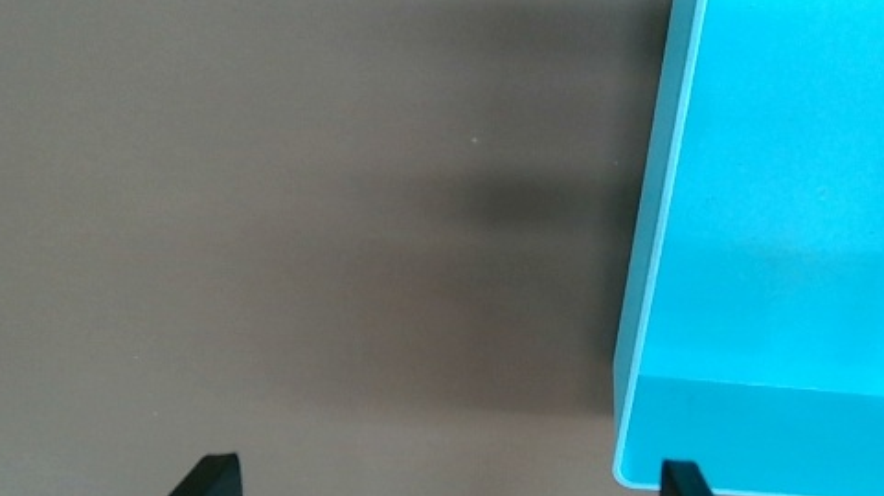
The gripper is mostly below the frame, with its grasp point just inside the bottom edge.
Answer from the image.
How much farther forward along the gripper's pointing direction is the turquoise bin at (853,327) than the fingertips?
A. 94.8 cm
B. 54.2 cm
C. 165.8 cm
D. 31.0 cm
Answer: D. 31.0 cm
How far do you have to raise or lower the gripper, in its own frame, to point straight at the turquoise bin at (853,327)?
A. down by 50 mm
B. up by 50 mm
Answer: A. down by 50 mm
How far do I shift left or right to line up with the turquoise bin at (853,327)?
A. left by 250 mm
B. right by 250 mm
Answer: B. right by 250 mm
